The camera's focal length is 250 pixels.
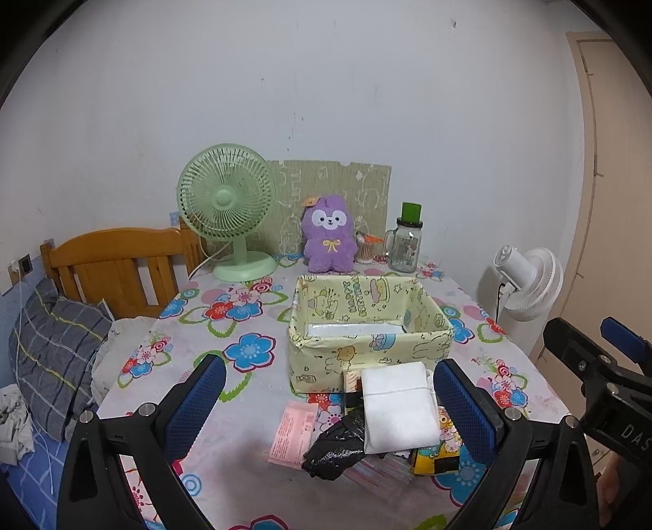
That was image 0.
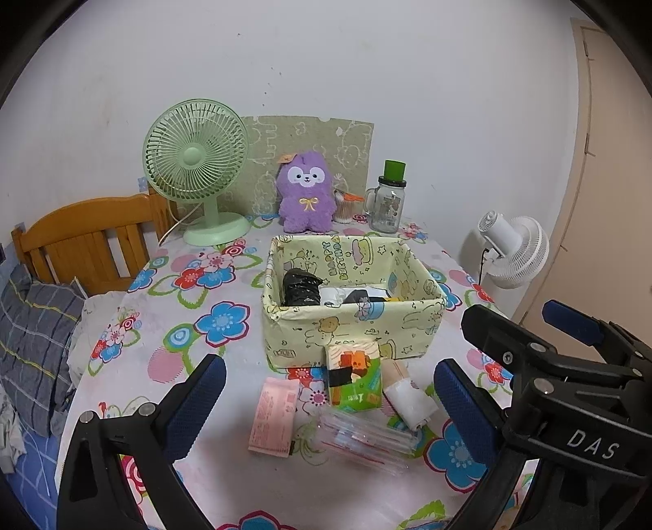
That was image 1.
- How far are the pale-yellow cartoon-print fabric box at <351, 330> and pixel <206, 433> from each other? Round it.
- 0.19m
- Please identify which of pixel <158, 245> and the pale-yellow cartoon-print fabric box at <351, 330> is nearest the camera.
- The pale-yellow cartoon-print fabric box at <351, 330>
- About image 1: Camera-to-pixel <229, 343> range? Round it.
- 0.30m
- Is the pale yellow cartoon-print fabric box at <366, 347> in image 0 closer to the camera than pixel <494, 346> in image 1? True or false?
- False
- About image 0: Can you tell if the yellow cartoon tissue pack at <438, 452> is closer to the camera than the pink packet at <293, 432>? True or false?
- True
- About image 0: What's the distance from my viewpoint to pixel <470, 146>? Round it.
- 0.65m
